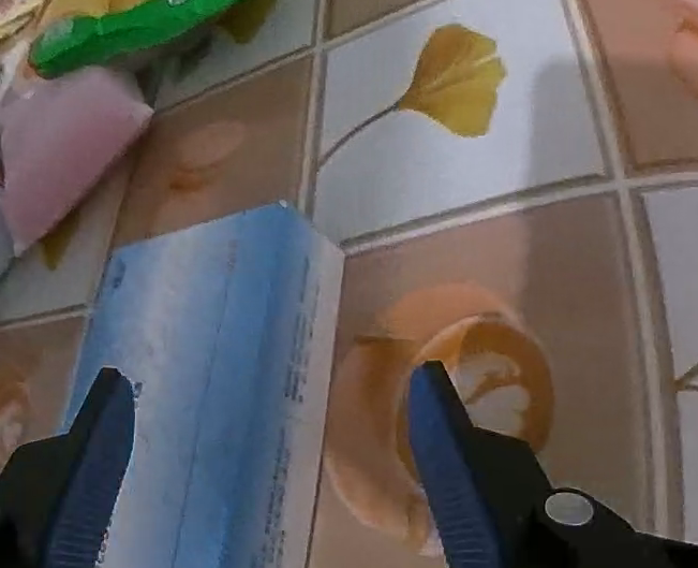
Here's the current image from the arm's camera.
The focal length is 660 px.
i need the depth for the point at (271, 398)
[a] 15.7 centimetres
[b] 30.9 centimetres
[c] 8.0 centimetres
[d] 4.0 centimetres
[a]
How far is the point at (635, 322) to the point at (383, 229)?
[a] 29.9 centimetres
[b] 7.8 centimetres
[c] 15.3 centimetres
[b]
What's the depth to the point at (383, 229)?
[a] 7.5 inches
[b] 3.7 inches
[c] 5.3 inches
[a]
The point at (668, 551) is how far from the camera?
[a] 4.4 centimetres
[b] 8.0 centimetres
[b]
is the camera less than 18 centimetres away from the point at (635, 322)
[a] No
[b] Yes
[b]
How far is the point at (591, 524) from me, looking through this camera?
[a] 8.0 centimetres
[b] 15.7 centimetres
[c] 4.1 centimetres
[a]
